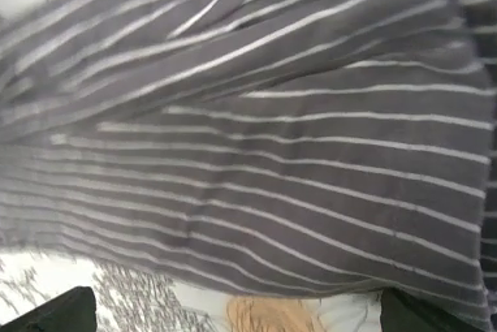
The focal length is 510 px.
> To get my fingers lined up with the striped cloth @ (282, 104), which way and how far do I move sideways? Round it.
Right: 1 centimetre.
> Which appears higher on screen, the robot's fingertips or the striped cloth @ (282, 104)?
In the image, the striped cloth @ (282, 104) appears higher than the robot's fingertips.
